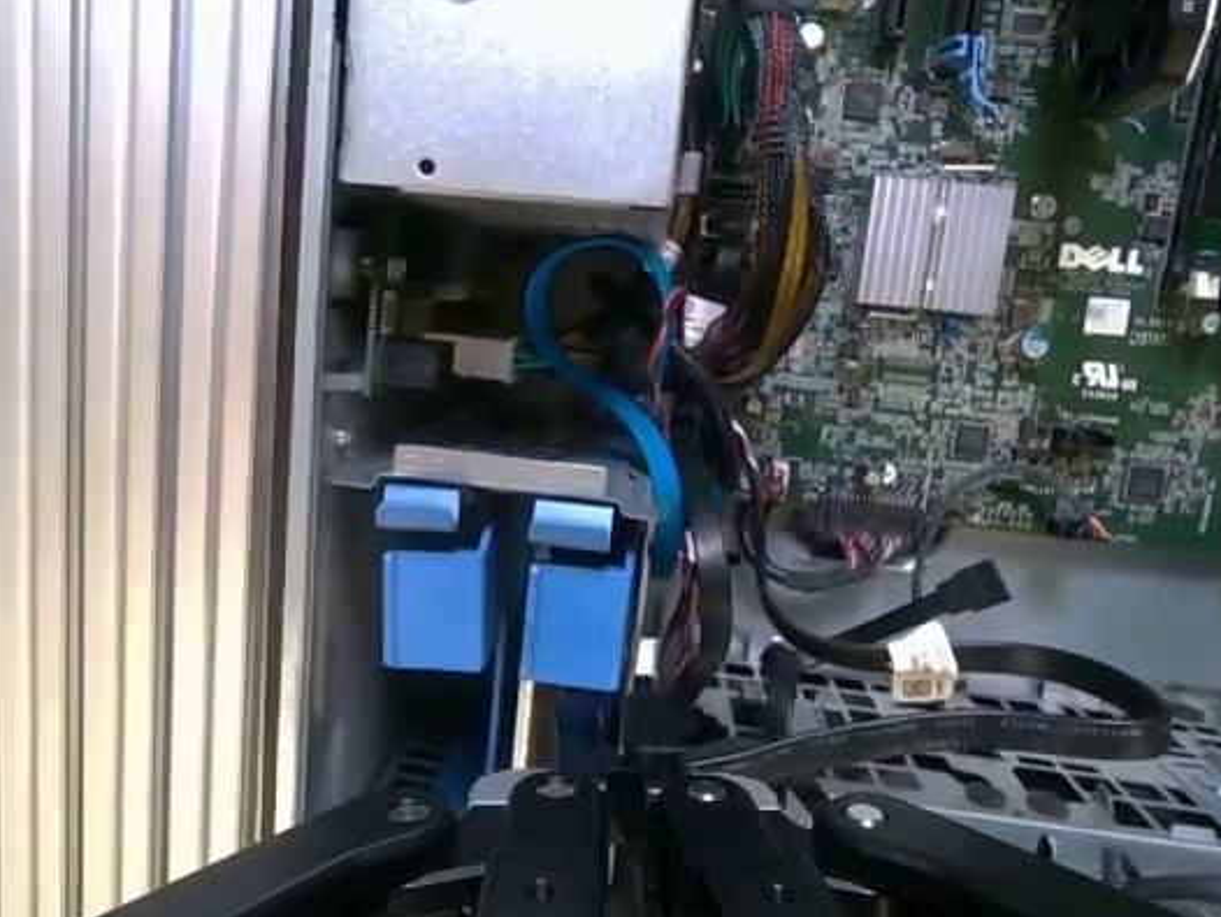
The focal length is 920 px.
1. Which way does the motherboard at (1101, 356) travel if it's shoved outward, away from the photo's middle, left or right?
right
2. Would the silver finned heatsink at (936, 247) survive a crop that discards the right half of the image?
no
3. If the photo were mistakenly rotated 180 degrees and then flipped top-to-bottom, which side of centre would the motherboard at (1101, 356) be on, left or right?
left
